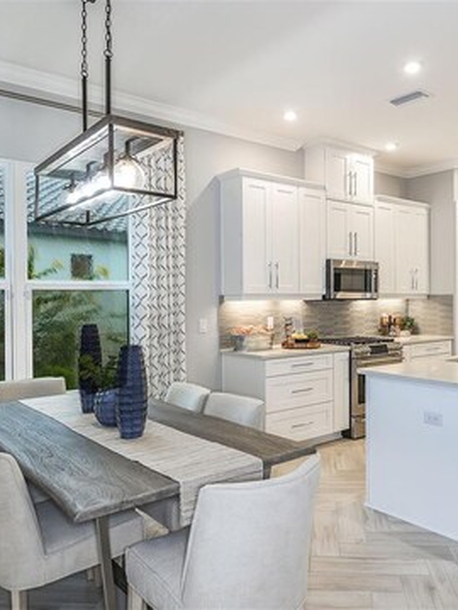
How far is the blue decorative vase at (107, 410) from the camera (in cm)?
249.6
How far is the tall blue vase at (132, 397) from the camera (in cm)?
228.3
